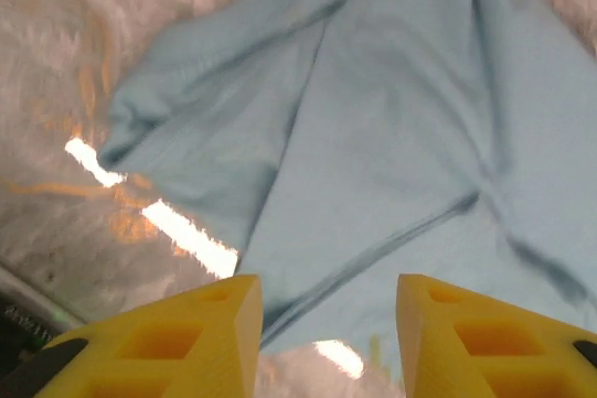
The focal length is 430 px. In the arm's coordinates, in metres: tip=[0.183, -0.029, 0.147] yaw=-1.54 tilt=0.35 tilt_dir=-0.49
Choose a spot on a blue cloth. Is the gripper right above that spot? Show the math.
Blue cloth: at (386, 114)
Spot straight below the gripper: (281, 167)
Error right in the image ≈ 0.055 m
Error up in the image ≈ 0.027 m
Image right, in the arm's axes = (cos(yaw), sin(yaw)) = (cos(-1.54), sin(-1.54)) = (0.031, -1.000)
Image up, in the arm's axes = (-sin(yaw), cos(yaw)) = (1.000, 0.031)
Move = error right × image right + error up × image up = 0.055 × (0.031, -1.000) + 0.027 × (1.000, 0.031) = (0.029, -0.054) m
Goal = tip + move = (0.183, -0.029) + (0.029, -0.054) = (0.212, -0.083) m
Distance to move = √(0.029² + (-0.054)²) = 0.061 m
Lined up (within 0.02 m)? 0.061 ≥ 0.02, so no
